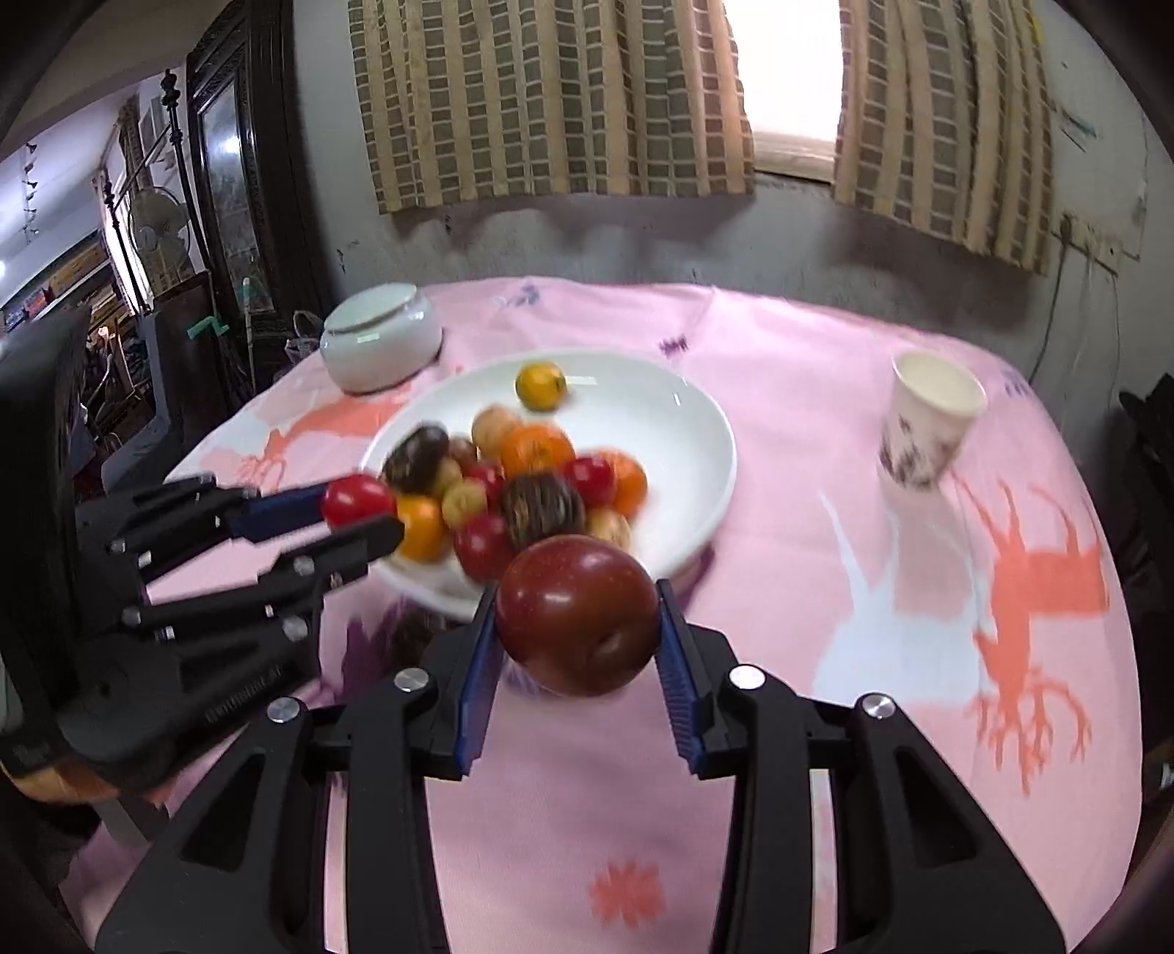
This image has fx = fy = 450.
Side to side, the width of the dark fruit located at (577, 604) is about 3.9 centimetres.
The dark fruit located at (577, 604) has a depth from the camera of 9.1 centimetres.
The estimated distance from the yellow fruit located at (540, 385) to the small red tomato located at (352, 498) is 20.9 centimetres.
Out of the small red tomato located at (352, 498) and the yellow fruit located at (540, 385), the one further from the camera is the yellow fruit.
